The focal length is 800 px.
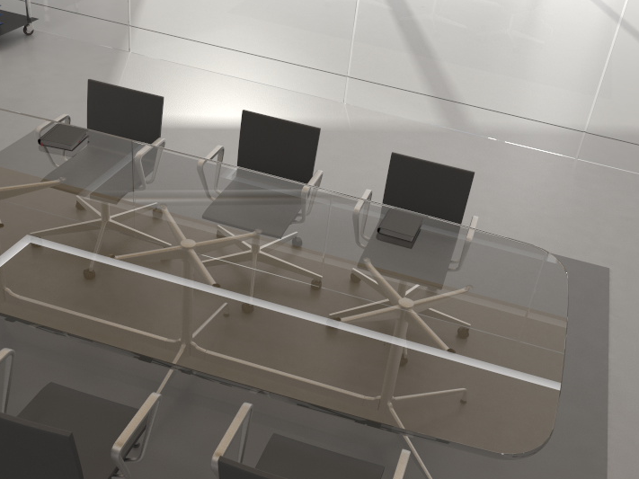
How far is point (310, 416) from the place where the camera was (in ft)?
11.4

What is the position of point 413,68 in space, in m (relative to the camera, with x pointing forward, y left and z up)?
(6.12, -0.72, 1.31)

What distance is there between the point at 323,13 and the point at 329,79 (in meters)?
0.52

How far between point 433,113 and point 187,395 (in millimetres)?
3536

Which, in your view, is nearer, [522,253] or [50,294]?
[50,294]

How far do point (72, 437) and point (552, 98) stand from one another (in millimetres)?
4676

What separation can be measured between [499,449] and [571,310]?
2.11 meters

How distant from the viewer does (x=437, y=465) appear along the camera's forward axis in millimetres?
3296

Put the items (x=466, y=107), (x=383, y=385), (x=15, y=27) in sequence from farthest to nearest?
(x=15, y=27)
(x=466, y=107)
(x=383, y=385)

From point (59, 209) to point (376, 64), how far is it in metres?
3.47

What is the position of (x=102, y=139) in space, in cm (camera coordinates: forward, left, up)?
(387, 103, 47)

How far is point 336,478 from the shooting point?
104 inches

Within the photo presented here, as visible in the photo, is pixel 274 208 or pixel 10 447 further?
pixel 274 208

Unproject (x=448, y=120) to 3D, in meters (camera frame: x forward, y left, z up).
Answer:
(6.24, -1.01, 0.93)

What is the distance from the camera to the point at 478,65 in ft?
19.5

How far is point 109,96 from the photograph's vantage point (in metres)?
4.25

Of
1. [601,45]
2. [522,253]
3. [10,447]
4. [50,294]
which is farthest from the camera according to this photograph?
[601,45]

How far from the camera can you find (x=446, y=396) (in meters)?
2.60

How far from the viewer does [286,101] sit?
20.8 ft

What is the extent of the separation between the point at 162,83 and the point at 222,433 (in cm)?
374

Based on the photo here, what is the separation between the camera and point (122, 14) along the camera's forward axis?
6.68 meters

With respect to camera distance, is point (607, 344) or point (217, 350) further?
point (607, 344)

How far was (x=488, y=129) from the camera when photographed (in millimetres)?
6171
